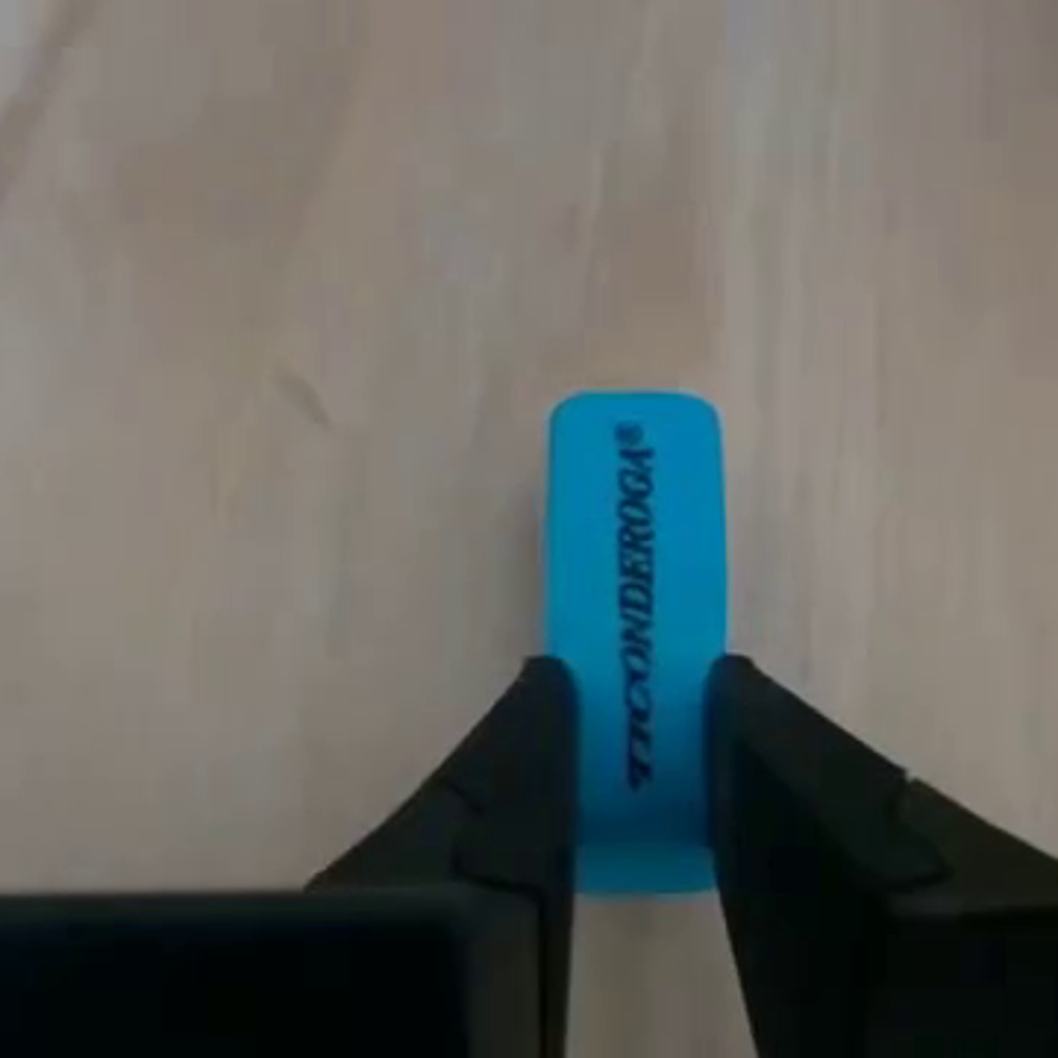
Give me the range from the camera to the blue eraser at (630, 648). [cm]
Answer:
10.3 centimeters
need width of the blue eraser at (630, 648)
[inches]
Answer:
0.8 inches
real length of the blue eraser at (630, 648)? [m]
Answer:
0.056 meters
